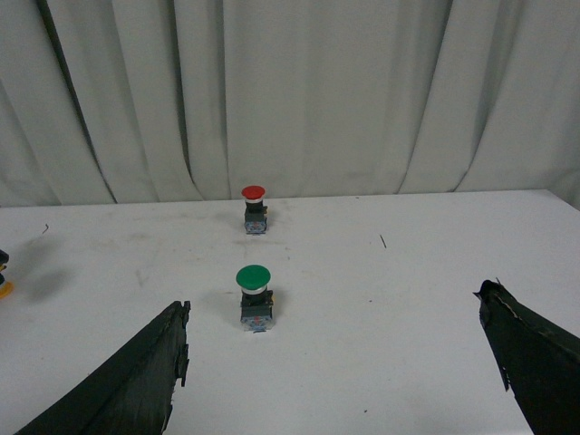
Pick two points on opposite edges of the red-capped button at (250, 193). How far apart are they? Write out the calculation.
True size ≈ 3.8 cm
Opposite edges: (241, 193), (265, 193)
Apparent size = 265 − 241 = 24 px
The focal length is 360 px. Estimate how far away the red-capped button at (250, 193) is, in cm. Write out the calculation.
Distance = focal length × true size ÷ apparent size = 360 × 3.8 ÷ 24 = 57.0 cm
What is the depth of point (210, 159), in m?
0.654
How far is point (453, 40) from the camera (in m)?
0.547
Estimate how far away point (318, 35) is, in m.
0.541
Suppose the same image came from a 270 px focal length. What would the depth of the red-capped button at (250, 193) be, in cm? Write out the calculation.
Distance = focal length × true size ÷ apparent size = 270 × 3.8 ÷ 24 = 42.8 cm
